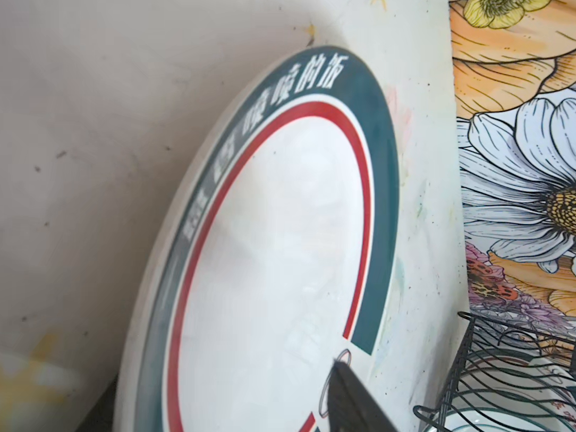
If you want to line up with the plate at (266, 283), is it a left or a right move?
right

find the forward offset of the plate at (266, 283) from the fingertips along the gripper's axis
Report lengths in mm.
38 mm

